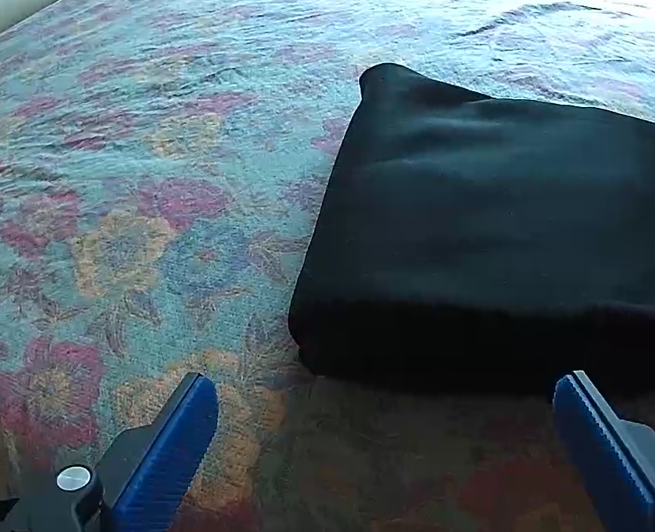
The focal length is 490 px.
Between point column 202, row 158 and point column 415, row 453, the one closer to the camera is point column 415, row 453.
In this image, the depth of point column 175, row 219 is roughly 30 cm.
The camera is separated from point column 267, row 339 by 23 cm.
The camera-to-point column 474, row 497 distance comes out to 17 cm.
